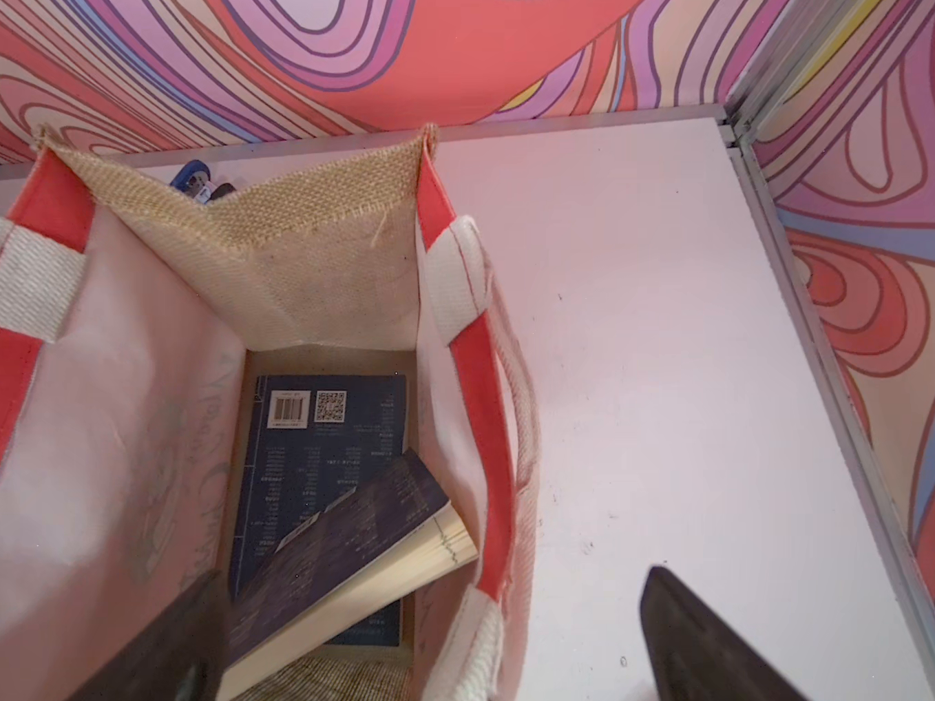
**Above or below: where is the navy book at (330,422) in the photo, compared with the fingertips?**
above

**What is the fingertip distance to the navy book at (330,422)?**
30.6 centimeters

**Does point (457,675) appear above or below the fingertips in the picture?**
below

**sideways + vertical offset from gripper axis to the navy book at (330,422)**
9.3 centimeters left / 14.8 centimeters down

